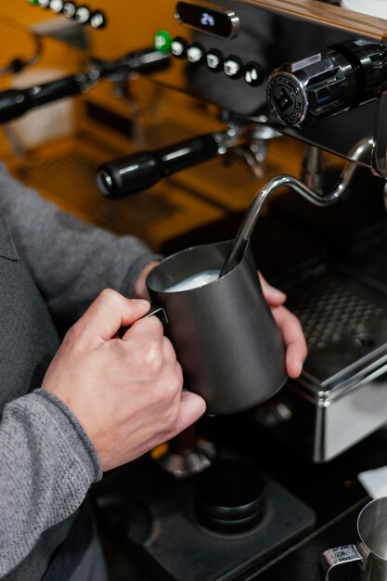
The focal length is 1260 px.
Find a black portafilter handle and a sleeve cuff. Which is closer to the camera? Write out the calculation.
Black portafilter handle: pixel (153, 165), depth ≈ 111.7 cm
Sleeve cuff: pixel (72, 432), depth ≈ 94.3 cm
Comparison: 94.3 < 111.7
Closer: sleeve cuff
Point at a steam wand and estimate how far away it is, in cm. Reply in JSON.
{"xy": [299, 189], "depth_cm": 103.1}
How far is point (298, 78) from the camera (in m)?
0.94
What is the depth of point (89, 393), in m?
0.95
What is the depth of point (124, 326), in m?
0.99
